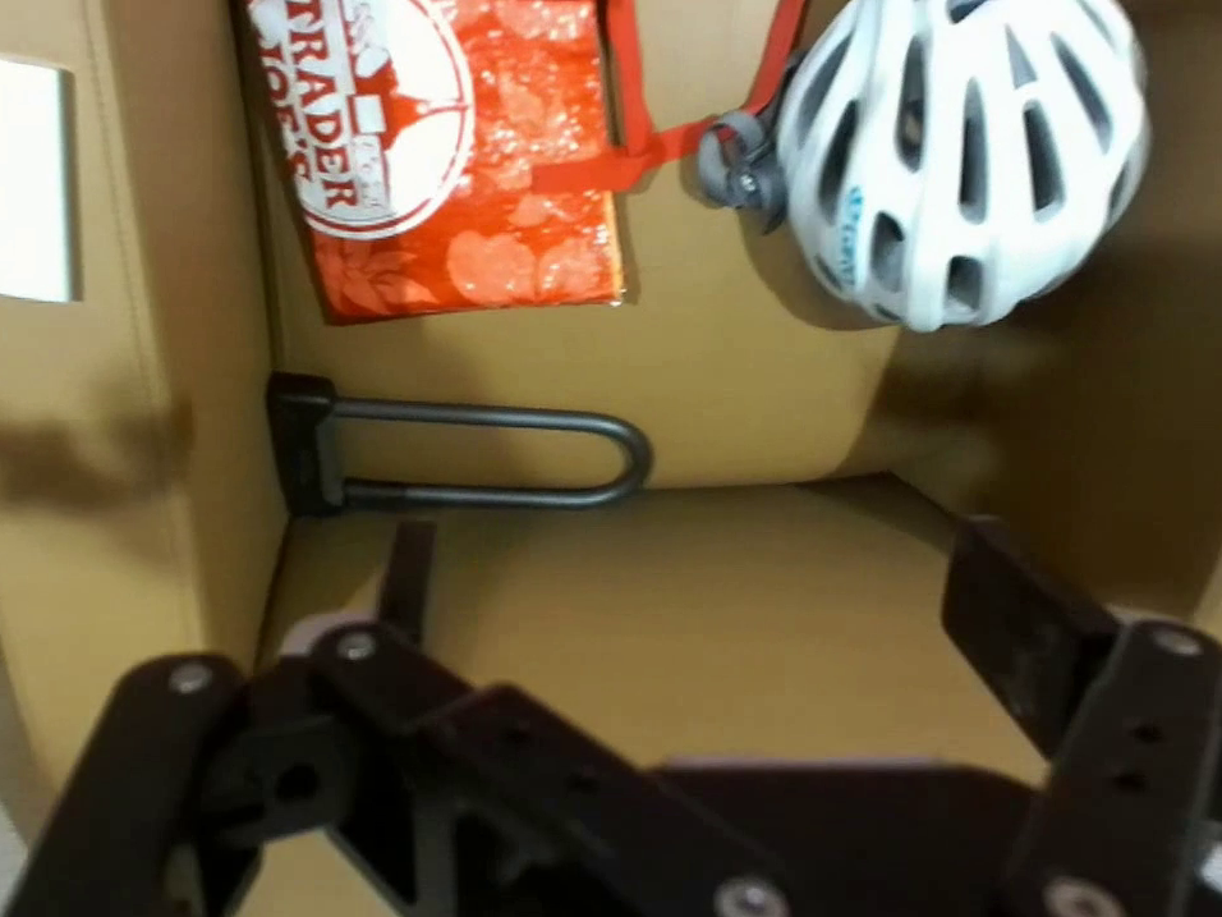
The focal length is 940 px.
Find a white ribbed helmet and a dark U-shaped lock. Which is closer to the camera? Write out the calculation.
White ribbed helmet: at (964, 123), depth ≈ 50.7 cm
Dark U-shaped lock: at (306, 404), depth ≈ 66.9 cm
Depths: 50.7 < 66.9
Answer: white ribbed helmet
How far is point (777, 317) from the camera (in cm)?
67.5
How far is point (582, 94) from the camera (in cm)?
56.0
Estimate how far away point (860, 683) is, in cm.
60.8
